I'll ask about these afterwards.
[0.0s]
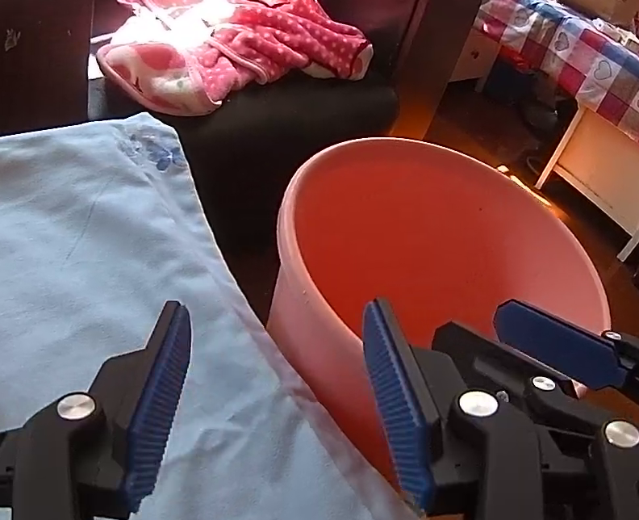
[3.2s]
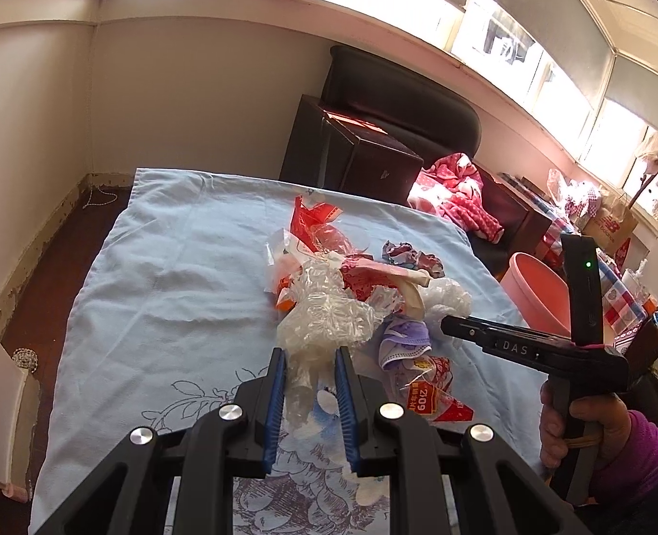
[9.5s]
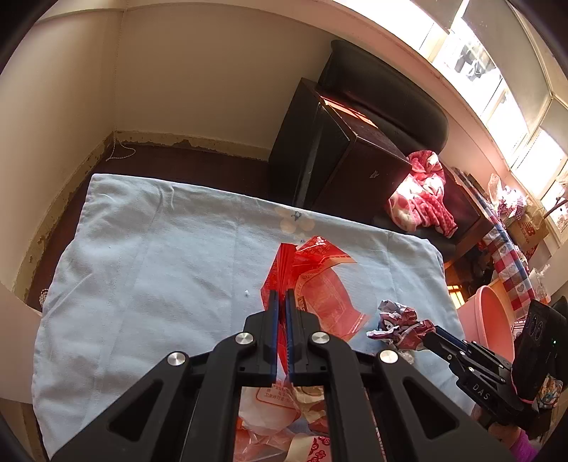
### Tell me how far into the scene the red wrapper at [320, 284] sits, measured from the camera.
16 centimetres

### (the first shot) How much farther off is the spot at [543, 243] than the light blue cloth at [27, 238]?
11 centimetres

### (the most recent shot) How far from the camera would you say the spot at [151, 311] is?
15 centimetres

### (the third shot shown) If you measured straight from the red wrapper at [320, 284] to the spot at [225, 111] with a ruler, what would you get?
109 centimetres

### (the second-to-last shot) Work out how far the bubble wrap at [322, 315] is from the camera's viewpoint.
14 centimetres

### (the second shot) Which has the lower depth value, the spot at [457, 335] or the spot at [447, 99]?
The spot at [457, 335]

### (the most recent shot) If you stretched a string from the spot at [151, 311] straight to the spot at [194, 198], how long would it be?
12 centimetres

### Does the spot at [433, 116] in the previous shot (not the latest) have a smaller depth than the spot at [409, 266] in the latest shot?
No

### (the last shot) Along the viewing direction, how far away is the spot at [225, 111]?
94 centimetres

